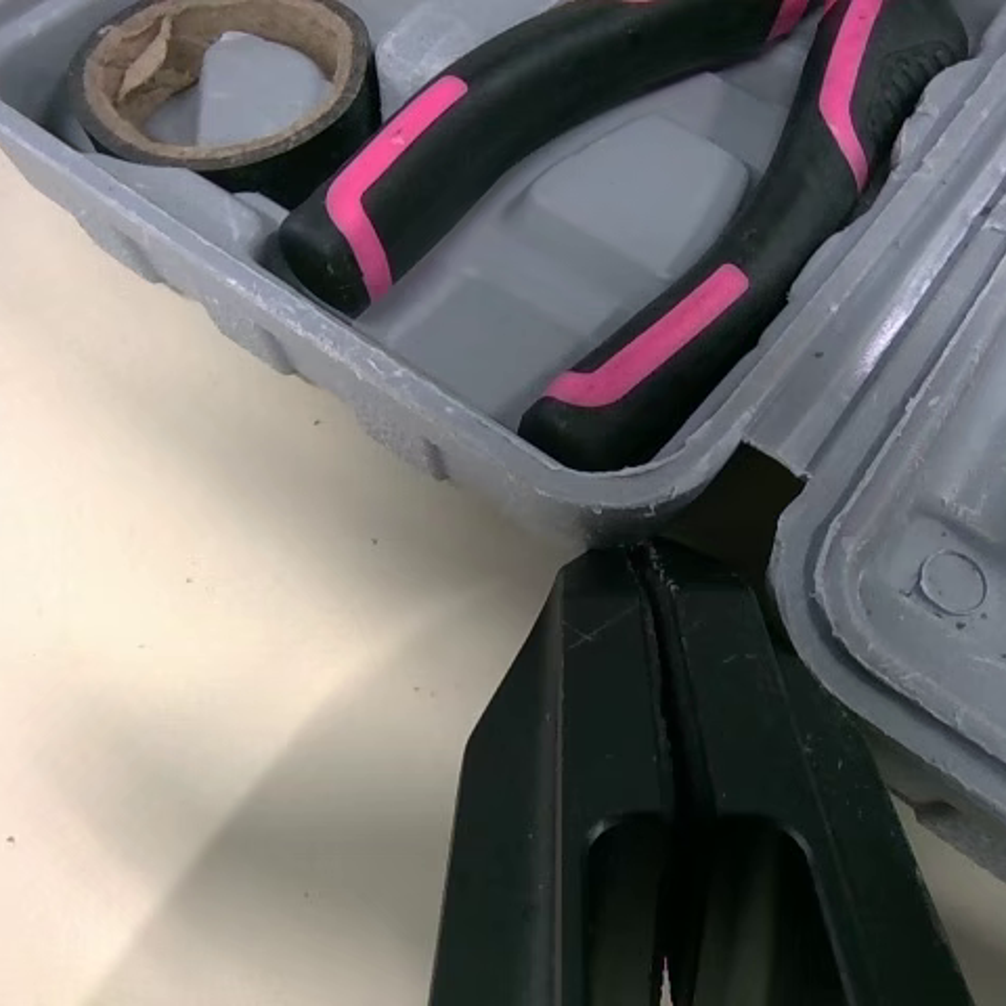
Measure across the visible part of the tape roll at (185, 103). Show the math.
Physical span ~ 4.1 cm
Edges: (72, 103), (376, 103)
Span in the image = 376 - 72 = 304 px
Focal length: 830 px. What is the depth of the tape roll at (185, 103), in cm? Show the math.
Depth = focal length * physical span / span in the image = 830 * 4.1 / 304 = 11.2 cm
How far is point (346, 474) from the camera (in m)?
0.103
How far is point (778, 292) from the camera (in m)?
0.101
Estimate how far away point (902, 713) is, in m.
0.077
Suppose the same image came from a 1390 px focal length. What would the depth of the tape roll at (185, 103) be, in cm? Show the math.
Depth = focal length * physical span / span in the image = 1390 * 4.1 / 304 = 18.7 cm
